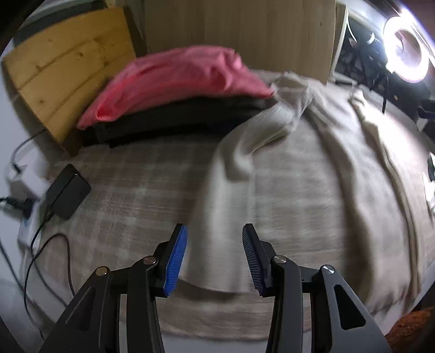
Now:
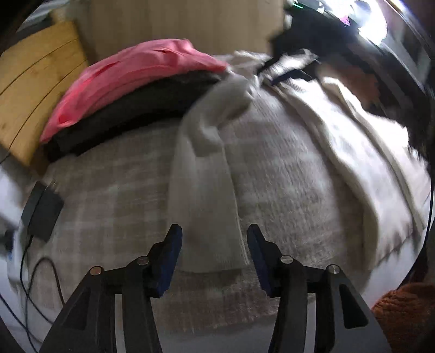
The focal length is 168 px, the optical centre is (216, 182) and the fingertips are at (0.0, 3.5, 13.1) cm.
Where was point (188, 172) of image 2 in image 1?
[215, 194]
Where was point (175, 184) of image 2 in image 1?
[200, 203]
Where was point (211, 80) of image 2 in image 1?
[255, 106]
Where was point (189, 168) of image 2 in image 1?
[216, 191]
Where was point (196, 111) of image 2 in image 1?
[235, 135]
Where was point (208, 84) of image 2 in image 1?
[251, 110]
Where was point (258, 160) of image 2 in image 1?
[283, 196]
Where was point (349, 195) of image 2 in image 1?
[357, 247]
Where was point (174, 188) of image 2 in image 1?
[198, 206]
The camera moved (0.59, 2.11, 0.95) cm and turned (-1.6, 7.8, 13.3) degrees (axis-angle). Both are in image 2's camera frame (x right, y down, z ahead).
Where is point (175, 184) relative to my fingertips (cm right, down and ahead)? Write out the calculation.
In image 1: (200, 203)
Lens distortion: small
Corrected for the turn = (200, 203) rotated by (1.6, -7.8, -13.3) degrees = (182, 205)
Shift in y = 205 − 184 = 21 px
Pixels from centre = 205 − 182 = 23 px
Depth = (focal length × move down − pixels from centre × move ahead) ÷ shift = (168 × 2.11 − 23 × 0.95) ÷ 21 = (354.48 − 21.85) ÷ 21 = 332.63 ÷ 21 = 15.8 cm
Right of the camera = (x − centre x) × depth ÷ focal length = (175 − 216) × 15.8 ÷ 168 = -3.9 cm
Down from the camera = (y − centre y) × depth ÷ focal length = (184 − 182) × 15.8 ÷ 168 = 0.2 cm
Offset = (right, down, depth) − fingertips = (-3.9, 0.2, 15.8) − (0.0, 3.5, 13.1) = (-3.9, -3.3, 2.7) cm
Would closing now pinch that exact spot? no
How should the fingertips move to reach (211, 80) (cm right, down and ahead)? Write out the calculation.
In image 1: (255, 106)
Lens distortion: too large to triangulate
Depth ≈ 19.1 cm
Right of the camera ≈ -0.7 cm
Down from the camera ≈ -13.5 cm
Offset = (right, down, depth) − fingertips = (-0.7, -13.5, 19.1) − (0.0, 3.5, 13.1) = (-0.7, -17.0, 6.0) cm
Would closing now pinch that exact spot? no
